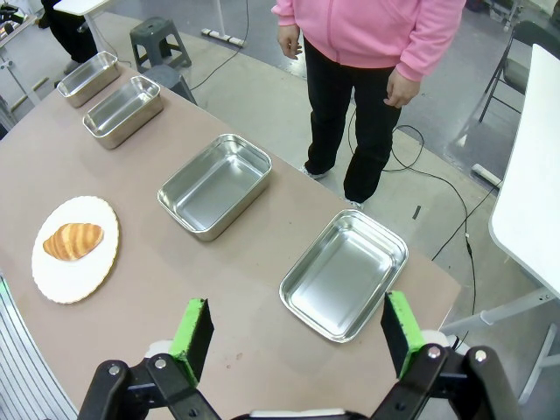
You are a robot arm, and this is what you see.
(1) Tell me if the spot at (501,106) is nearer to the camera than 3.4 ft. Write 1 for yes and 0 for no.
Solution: 0
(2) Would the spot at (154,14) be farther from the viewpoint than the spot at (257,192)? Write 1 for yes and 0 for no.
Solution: 1
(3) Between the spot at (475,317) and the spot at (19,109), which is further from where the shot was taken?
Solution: the spot at (19,109)
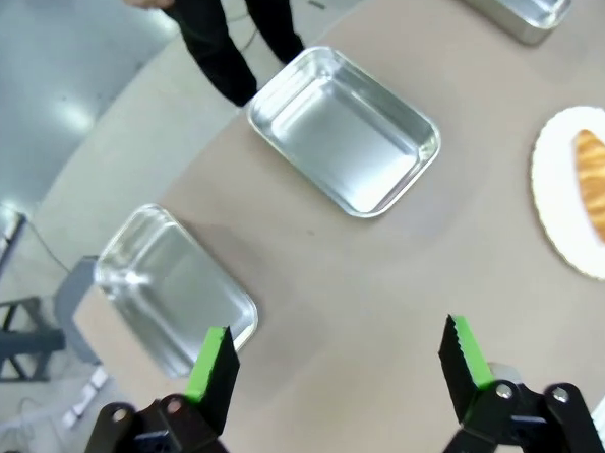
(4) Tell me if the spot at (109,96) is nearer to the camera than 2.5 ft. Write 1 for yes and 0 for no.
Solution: 0
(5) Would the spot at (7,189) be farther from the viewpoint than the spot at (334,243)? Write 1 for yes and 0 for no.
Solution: 1
